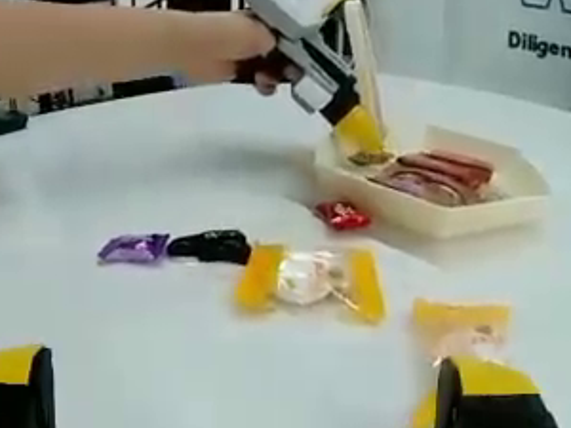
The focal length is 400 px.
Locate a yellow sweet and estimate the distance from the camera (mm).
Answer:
[311,278], 201 mm

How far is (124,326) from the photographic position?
7.06 inches

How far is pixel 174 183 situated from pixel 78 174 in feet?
0.341

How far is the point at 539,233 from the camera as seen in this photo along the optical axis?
10.73 inches

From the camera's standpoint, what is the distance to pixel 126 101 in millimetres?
684

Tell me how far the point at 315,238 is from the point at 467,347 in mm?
133

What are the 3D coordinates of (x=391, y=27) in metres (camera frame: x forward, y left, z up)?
(2.419, -0.741, 1.222)

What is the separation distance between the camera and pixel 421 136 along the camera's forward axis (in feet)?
1.361

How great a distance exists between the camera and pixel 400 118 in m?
0.592

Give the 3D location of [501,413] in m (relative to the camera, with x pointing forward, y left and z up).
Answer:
(0.077, -0.052, -0.048)

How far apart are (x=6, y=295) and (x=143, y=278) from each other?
0.273ft

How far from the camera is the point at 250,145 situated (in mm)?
447

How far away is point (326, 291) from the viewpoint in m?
0.201

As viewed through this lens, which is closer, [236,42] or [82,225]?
[82,225]

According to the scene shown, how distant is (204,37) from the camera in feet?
1.043

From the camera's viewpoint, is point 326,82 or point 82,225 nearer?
point 82,225

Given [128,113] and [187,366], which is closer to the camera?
[187,366]

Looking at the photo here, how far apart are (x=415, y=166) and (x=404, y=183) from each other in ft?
0.203
